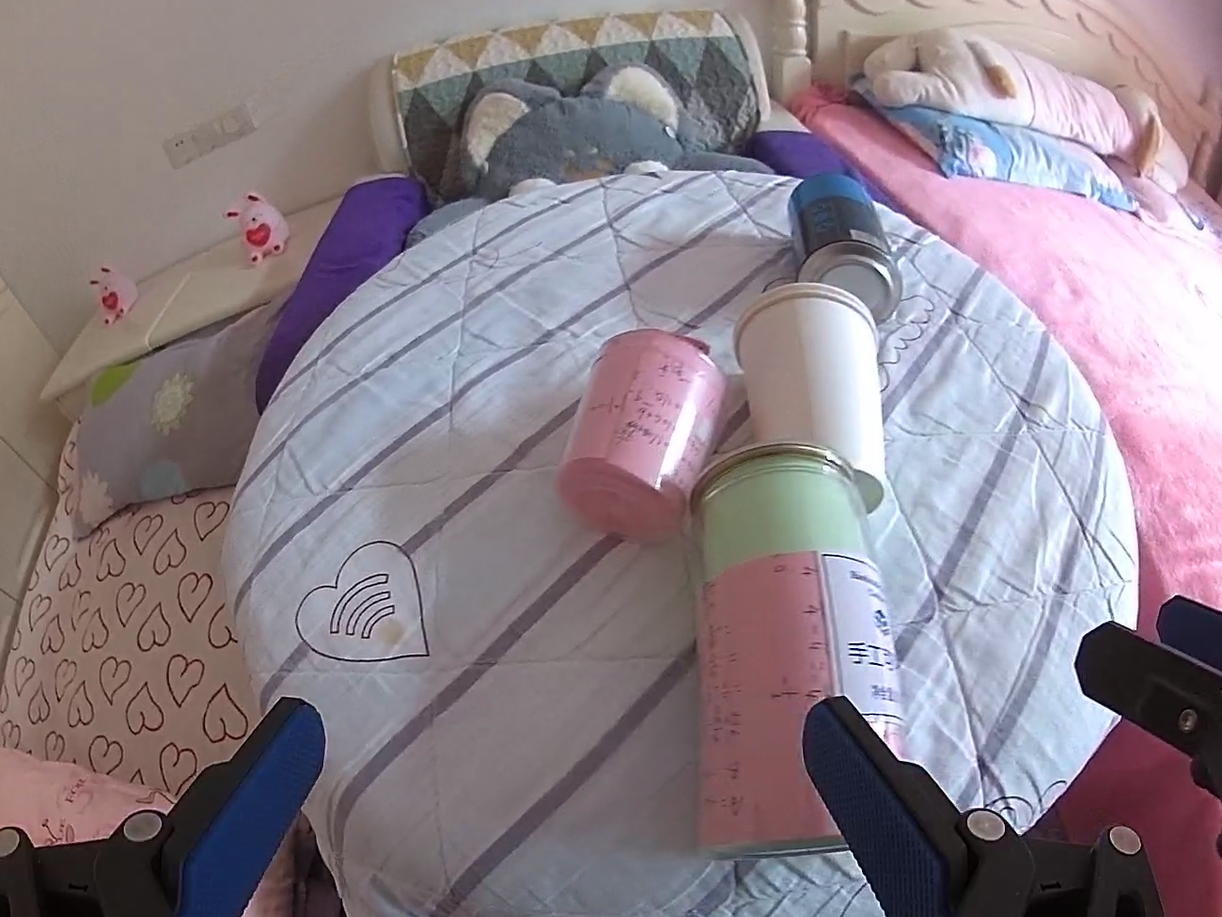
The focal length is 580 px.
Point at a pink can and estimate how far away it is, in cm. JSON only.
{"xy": [644, 439], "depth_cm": 21.3}
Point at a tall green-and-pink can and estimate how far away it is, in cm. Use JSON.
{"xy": [780, 660], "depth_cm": 15.3}
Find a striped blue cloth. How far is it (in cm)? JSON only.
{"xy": [479, 594], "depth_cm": 24.7}
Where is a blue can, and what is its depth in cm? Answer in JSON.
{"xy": [841, 232], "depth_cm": 26.8}
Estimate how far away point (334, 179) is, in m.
1.096
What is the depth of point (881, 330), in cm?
30.2
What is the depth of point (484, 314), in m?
0.360
